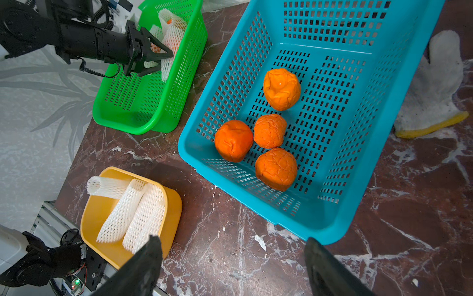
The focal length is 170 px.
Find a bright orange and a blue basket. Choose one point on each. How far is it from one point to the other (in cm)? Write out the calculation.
Bright orange: pixel (281, 86), depth ≈ 30.0 cm
Blue basket: pixel (350, 46), depth ≈ 31.0 cm
Difference across the image ≈ 15.2 cm
Depth difference = 31.0 - 30.0 = 1.0 cm
Straight-line distance = √(difference across the image² + depth difference²) = √(15.2² + 1.0²) = 15.2 cm
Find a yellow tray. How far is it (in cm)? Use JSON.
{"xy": [99, 208], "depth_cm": 42.0}
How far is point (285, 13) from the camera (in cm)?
33.1
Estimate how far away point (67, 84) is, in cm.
60.2
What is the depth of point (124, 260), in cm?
32.9
